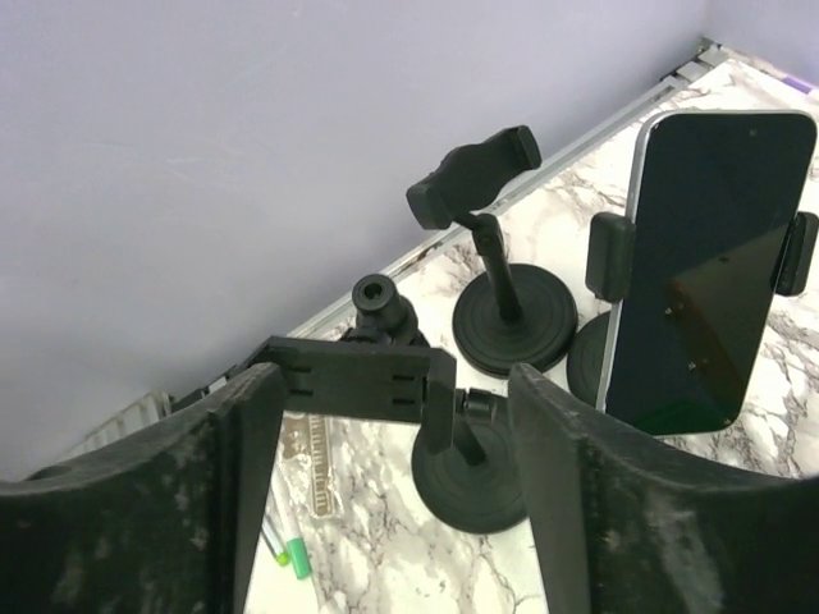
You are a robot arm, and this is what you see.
the phone stand @ x=516, y=312 left-right offset relative to the gripper: right: 0.097 metres
the dark phone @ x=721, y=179 left-right offset relative to the gripper: right: 0.126 metres
the pen @ x=294, y=543 left-right offset relative to the gripper: left: 0.095 metres
camera depth of the dark phone: 0.193 metres
the phone stand @ x=516, y=312 depth along approach from fingertips: 0.201 metres
